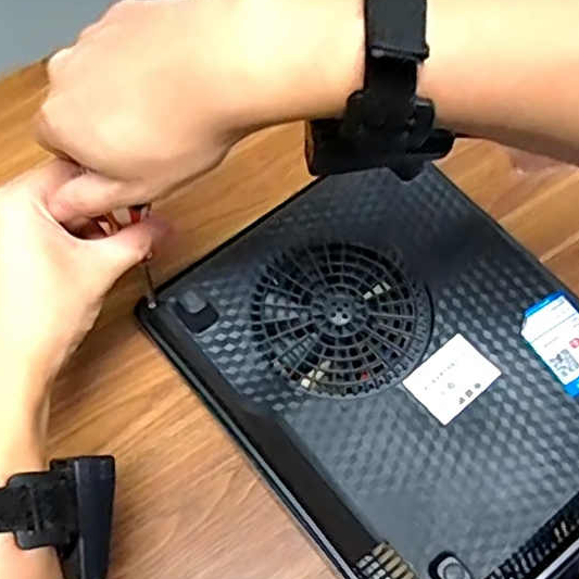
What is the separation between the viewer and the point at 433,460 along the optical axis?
0.411 m

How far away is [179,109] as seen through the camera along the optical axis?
0.920 feet

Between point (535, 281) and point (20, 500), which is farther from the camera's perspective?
point (535, 281)

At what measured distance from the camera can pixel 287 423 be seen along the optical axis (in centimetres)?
42.4

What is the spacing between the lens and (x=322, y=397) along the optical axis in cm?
43.5

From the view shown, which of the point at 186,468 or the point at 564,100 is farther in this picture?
the point at 186,468

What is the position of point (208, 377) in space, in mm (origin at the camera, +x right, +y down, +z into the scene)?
(-59, 66, 466)

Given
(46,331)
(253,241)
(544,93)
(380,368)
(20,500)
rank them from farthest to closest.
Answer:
(253,241), (380,368), (46,331), (20,500), (544,93)

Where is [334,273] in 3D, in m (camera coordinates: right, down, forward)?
(0.032, -0.009, 0.478)

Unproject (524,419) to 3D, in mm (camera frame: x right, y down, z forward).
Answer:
(156, 88, 422)

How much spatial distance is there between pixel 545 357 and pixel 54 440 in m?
0.353

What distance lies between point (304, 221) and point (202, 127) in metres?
0.237

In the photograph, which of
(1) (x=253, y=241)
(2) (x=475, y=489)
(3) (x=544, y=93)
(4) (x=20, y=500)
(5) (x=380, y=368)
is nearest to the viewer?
(3) (x=544, y=93)

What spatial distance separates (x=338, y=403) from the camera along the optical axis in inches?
17.00

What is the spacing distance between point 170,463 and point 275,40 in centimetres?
30.7

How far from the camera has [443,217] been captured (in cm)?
50.6

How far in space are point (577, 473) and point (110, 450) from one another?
0.322 metres

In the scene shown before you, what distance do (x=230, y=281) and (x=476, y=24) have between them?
268 millimetres

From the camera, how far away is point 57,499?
0.994ft

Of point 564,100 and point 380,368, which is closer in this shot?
point 564,100

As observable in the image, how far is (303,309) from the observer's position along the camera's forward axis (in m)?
0.466

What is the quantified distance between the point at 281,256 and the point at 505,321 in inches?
6.57

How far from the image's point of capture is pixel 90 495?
0.338m
